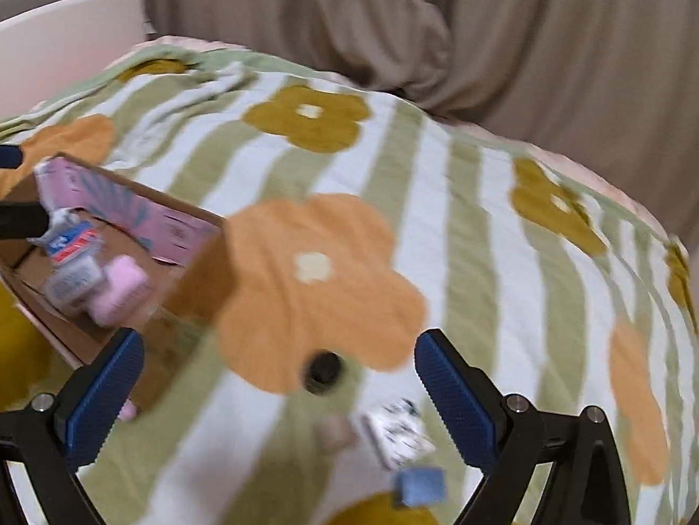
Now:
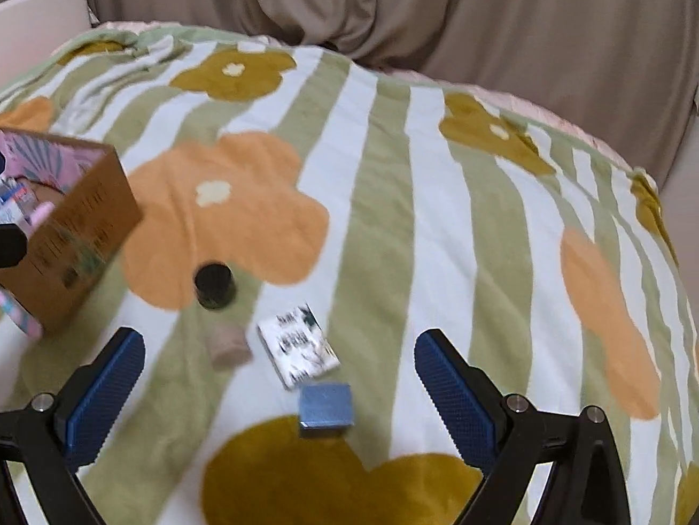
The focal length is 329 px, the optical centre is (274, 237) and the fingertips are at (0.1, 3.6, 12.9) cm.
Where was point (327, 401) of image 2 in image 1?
[424, 482]
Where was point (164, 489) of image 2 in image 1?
out of view
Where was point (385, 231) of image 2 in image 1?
[473, 322]
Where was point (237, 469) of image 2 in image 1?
out of view
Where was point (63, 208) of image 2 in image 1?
[174, 296]
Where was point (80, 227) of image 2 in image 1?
[186, 311]
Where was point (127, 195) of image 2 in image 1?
[229, 269]
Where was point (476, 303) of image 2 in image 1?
[542, 391]
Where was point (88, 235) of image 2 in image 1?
[191, 315]
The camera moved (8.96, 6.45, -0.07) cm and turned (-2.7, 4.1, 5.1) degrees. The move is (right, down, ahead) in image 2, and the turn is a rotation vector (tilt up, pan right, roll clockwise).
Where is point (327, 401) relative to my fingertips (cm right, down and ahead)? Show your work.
Same point in image 1: (424, 482)
Lens distortion: too large to triangulate
Depth by eye: about 20.7 cm
Right of the camera: about 3.7 cm
Down from the camera: about 11.4 cm
From the fingertips = (right, down, depth) - fingertips = (3.7, 11.4, 20.7) - (0.1, 3.6, 12.9) = (3.6, 7.8, 7.8) cm
Would closing now pinch that exact spot? no
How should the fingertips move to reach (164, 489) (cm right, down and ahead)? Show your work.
Same point in image 1: out of view, so can't triangulate
Depth by eye: about 17.0 cm
Right of the camera: about -7.8 cm
Down from the camera: about 17.7 cm
From the fingertips = (right, down, depth) - fingertips = (-7.8, 17.7, 17.0) - (0.1, 3.6, 12.9) = (-7.9, 14.1, 4.1) cm
Would closing now pinch that exact spot? no
